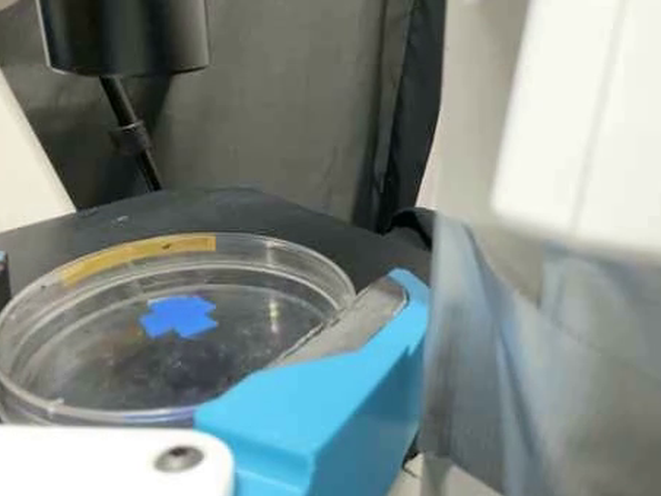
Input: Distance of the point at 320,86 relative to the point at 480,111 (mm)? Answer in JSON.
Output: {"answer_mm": 834}
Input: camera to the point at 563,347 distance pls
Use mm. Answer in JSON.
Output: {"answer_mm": 81}
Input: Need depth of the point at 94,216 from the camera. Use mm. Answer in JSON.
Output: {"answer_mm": 287}
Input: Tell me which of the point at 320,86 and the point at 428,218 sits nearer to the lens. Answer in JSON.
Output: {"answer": "point at 428,218"}
